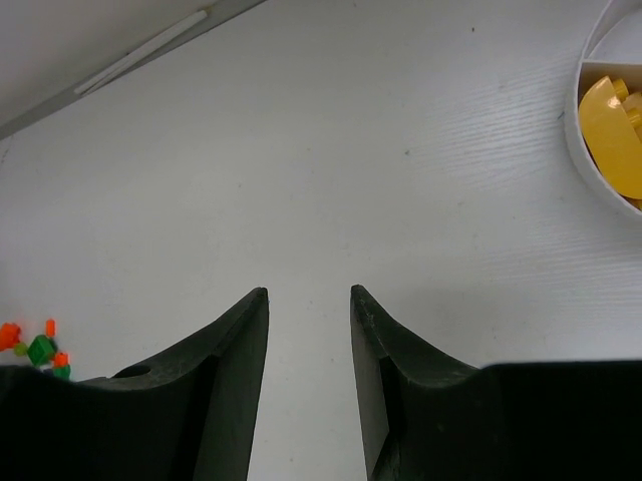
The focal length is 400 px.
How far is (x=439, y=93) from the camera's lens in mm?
307

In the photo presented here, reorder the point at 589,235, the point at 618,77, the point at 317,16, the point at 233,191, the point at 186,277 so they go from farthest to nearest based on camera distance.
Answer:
1. the point at 186,277
2. the point at 233,191
3. the point at 317,16
4. the point at 589,235
5. the point at 618,77

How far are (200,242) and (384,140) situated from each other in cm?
23.1

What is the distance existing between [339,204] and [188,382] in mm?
298

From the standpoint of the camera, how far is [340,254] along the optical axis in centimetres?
36.1

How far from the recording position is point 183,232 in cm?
44.8

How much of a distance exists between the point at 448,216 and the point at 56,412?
306mm

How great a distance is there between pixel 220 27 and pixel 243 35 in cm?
3.1

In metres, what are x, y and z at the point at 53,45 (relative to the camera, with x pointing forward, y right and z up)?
(0.437, -0.300, 0.221)

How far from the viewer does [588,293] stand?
27.6 cm

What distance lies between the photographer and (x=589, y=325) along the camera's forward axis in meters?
0.28

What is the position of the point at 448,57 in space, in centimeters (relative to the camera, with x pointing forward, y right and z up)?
(30.1, 9.6, 14.2)

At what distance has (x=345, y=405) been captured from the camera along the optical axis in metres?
0.38

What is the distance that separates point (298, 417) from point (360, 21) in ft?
1.23

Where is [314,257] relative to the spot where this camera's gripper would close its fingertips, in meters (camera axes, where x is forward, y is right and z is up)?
(0.224, -0.003, 0.006)

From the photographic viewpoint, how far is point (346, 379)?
0.37 m

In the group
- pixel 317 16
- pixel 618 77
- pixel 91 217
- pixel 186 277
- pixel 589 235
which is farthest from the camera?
pixel 91 217

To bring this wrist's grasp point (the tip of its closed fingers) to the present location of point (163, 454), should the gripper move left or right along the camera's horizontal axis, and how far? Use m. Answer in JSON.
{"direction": "left", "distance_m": 0.019}

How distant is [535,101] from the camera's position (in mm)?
279

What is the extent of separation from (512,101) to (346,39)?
5.76 inches

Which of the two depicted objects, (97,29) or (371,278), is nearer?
(371,278)

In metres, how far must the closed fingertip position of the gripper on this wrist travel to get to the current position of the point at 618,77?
0.18

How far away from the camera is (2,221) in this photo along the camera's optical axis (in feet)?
2.08

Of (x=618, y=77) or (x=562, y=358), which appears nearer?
(x=618, y=77)

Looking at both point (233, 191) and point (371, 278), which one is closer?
point (371, 278)

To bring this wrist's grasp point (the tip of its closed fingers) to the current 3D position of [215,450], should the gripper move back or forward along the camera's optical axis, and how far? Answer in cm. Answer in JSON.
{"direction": "back", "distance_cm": 7.3}

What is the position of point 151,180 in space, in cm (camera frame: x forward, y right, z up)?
(46.2, -20.0, 7.3)
